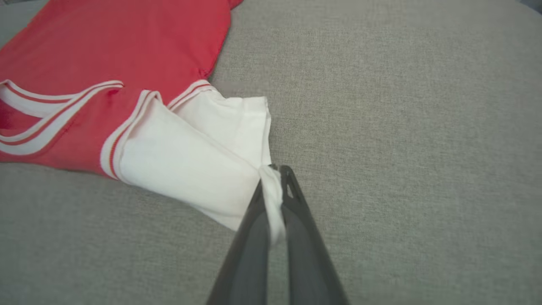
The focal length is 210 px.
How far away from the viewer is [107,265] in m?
0.140

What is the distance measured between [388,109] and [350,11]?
5.22 inches

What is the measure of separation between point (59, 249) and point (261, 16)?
0.281 metres

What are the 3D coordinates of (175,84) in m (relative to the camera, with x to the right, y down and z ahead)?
(-0.078, -0.055, 0.170)

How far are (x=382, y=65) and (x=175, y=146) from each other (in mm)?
187

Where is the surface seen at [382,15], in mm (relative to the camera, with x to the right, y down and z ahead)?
(121, -146, 219)

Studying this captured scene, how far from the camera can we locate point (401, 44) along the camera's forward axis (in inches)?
7.78

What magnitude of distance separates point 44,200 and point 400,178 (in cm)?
27.8

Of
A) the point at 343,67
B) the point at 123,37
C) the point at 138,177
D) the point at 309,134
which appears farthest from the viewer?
the point at 123,37

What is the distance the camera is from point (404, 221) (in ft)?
0.445

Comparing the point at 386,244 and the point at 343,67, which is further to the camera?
the point at 343,67

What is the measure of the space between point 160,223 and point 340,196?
0.128 metres

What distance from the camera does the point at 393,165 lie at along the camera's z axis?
150 millimetres

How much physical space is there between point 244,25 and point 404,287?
0.872 ft

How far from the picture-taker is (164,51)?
0.643ft

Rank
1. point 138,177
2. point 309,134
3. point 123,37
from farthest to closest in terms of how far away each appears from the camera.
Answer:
point 123,37
point 309,134
point 138,177

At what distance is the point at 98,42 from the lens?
0.698 feet

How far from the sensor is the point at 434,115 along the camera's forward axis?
0.163 m

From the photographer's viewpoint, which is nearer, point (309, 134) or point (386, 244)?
point (386, 244)

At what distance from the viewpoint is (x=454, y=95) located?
0.171 m

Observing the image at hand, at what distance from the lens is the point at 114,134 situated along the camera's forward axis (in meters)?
0.128

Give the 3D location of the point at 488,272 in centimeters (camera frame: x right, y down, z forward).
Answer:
(13.6, 7.6, 12.1)

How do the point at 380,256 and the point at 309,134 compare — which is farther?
the point at 309,134
